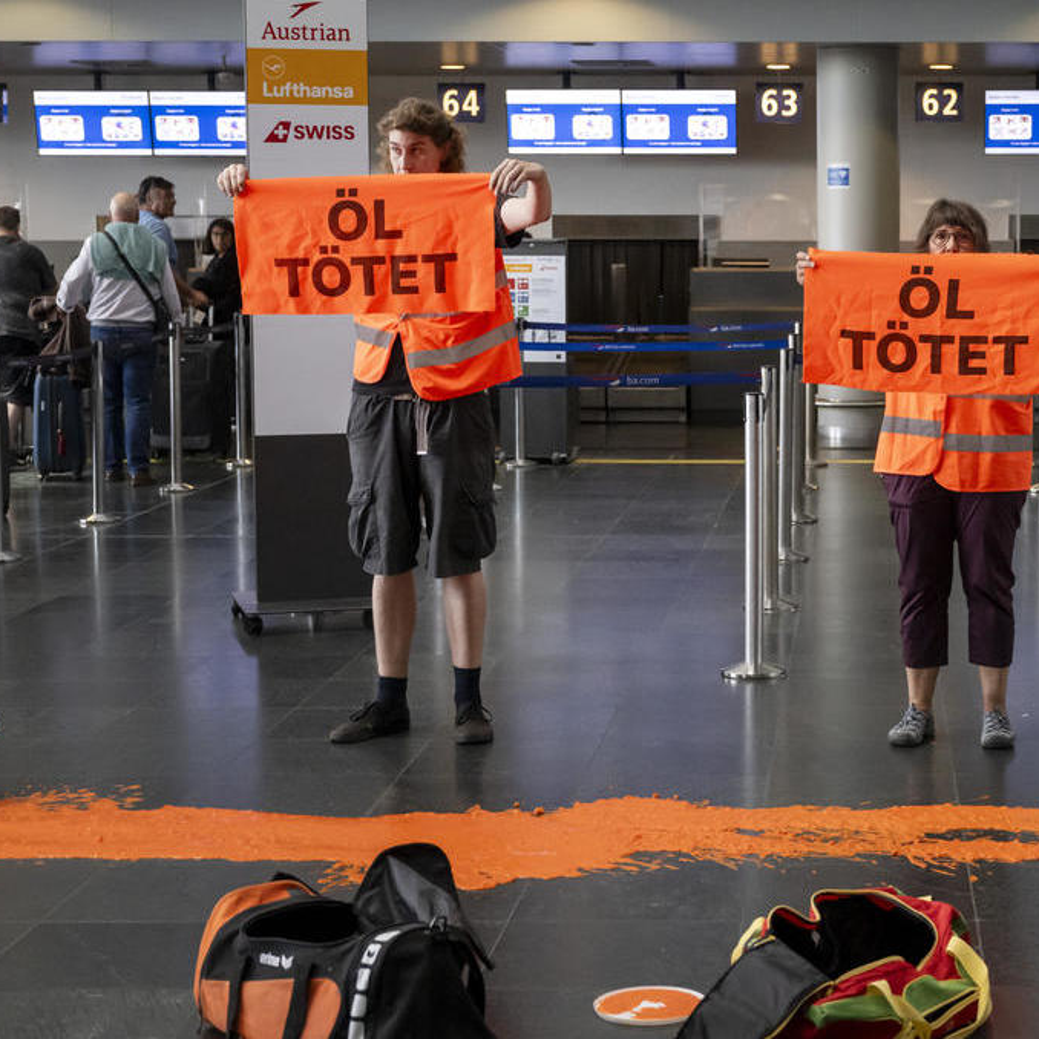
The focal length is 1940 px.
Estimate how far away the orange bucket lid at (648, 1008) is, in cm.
410.5
